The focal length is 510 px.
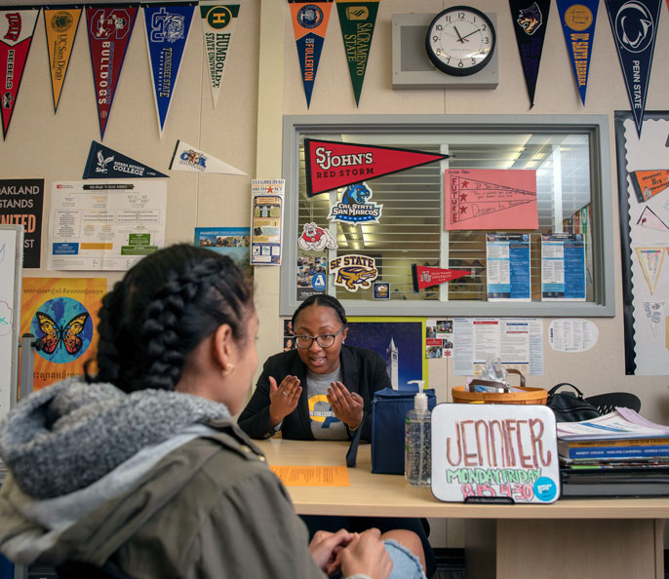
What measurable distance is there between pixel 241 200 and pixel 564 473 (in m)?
2.12

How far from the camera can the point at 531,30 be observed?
2.79 meters

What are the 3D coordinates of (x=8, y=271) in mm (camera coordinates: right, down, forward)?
(-1400, -77, 2203)

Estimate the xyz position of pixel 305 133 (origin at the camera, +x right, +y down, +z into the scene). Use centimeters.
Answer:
(-16, -88, 288)

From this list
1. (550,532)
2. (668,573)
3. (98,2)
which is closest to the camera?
(550,532)

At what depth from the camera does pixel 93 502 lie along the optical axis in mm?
600

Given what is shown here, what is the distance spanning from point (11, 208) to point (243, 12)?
172 centimetres

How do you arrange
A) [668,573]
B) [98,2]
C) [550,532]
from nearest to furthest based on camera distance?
[550,532]
[668,573]
[98,2]

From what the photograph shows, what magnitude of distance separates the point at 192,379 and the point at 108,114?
2.66m

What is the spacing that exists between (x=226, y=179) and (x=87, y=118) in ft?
2.95

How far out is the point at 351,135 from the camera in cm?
290

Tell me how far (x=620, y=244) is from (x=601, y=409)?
0.91 m

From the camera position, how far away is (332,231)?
286 centimetres

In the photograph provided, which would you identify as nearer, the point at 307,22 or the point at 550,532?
the point at 550,532

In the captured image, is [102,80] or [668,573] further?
[102,80]

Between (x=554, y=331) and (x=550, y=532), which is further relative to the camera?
(x=554, y=331)

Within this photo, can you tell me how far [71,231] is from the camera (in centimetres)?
288

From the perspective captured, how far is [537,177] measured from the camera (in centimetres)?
284

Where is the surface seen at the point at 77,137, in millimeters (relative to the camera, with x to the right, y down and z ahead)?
(-1463, -863, 2924)

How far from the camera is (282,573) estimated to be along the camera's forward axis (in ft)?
2.07

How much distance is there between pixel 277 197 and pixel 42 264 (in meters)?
1.39

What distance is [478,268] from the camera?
281 cm

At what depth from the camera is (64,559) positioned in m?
0.58
